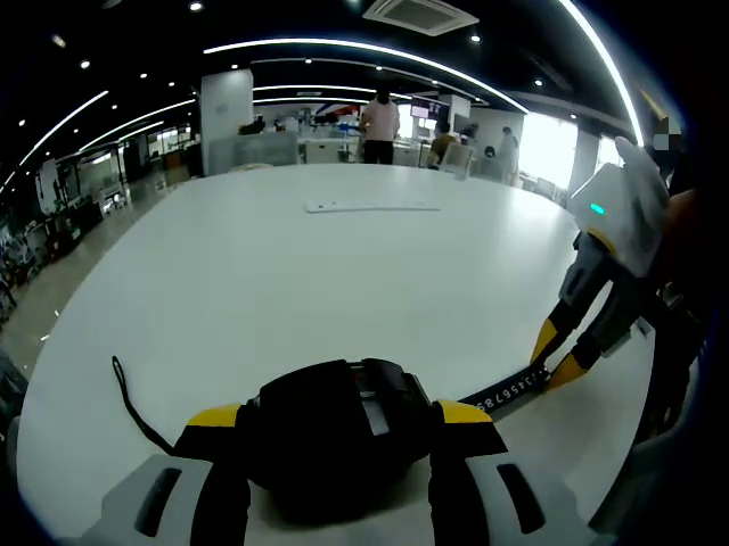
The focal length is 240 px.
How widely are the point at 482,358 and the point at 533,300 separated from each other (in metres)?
0.155

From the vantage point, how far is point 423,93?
15.700ft

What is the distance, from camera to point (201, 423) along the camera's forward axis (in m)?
0.069

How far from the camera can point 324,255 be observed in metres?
0.309

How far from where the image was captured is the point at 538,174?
356.6 centimetres

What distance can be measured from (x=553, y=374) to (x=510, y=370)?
0.045m

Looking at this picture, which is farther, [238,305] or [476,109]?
[476,109]

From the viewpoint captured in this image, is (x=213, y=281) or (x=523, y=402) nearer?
(x=523, y=402)

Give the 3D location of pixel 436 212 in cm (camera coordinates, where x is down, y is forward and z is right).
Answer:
(-16.8, 49.6, 18.6)

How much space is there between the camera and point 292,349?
0.189 m

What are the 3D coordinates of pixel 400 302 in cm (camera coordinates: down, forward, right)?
(1.4, 24.5, 4.9)

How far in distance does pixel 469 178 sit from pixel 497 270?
1.013m

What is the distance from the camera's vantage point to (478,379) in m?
0.171

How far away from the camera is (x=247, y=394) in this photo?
0.152 m

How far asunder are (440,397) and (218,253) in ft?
1.054

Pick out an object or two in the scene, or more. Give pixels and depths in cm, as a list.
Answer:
- tape (324, 445): 6.0 cm

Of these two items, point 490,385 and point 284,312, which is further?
point 284,312

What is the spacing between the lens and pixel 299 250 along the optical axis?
12.40 inches
